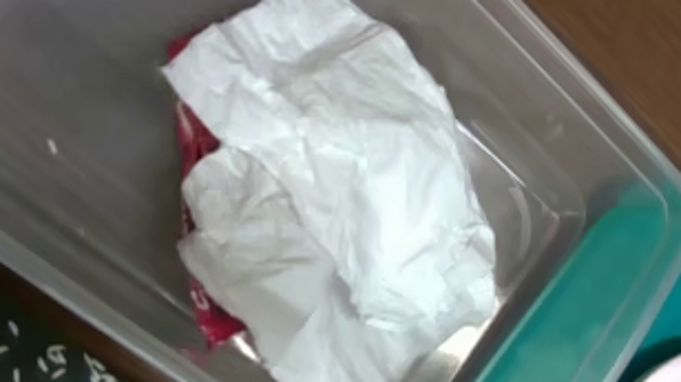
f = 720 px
Tell me which of pixel 547,18 and pixel 363,140 sits nearer to the lens.
Answer: pixel 363,140
Camera-to-pixel 275,76 range, in cm? No need to be exact.
Answer: 31 cm
Next, the distance between pixel 91,239 and pixel 151,89. Answer in cm. No need to be exact.
Answer: 7 cm
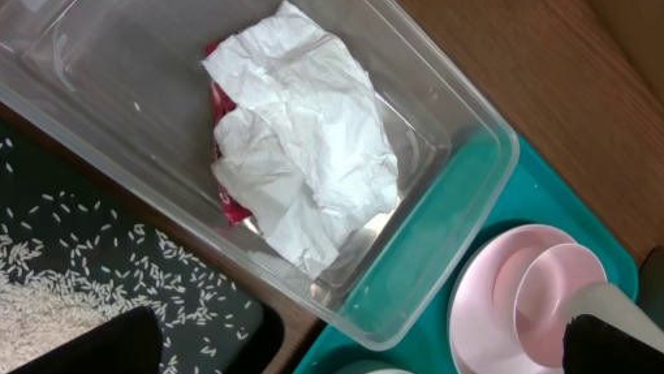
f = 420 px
Tell me which of pixel 561,44 and pixel 343,140 sits nearer to the lens.
Answer: pixel 343,140
Camera-to-pixel 1,124 range, in cm? No need to be exact.
Answer: 30 cm
Next, the distance between pixel 590,11 and pixel 561,44. Answer in cm. No need to be exact.
Answer: 6 cm
